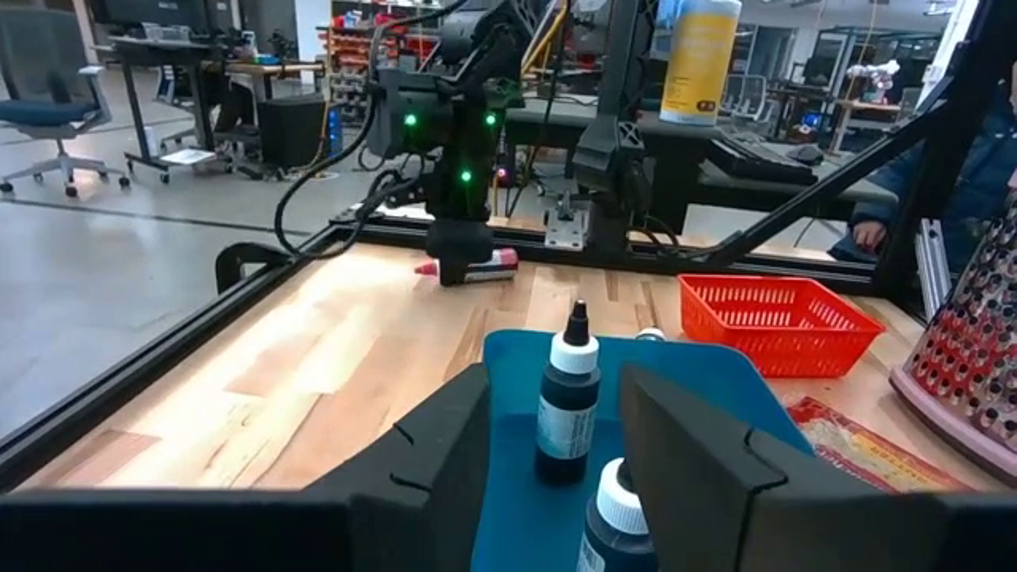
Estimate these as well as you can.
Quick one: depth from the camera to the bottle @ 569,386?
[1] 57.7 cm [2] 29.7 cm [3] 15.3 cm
2
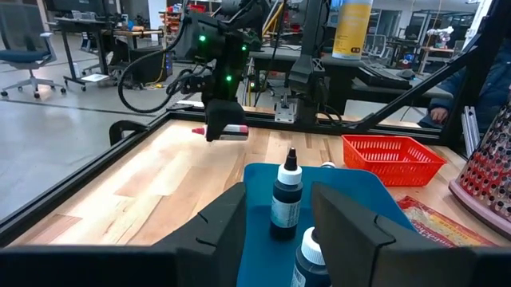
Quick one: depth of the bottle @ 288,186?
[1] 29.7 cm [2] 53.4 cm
1
